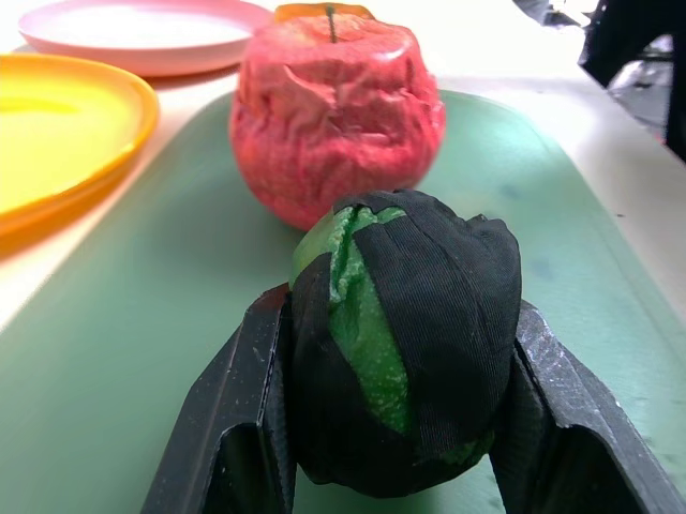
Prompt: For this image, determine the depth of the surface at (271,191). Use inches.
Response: Depth: 5.4 in.

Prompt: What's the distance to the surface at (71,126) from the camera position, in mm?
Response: Roughly 225 mm.

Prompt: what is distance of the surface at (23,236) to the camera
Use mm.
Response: I'd say 159 mm.

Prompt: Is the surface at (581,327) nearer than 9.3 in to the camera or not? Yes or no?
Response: Yes.

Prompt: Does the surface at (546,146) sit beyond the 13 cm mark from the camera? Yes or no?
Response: Yes.

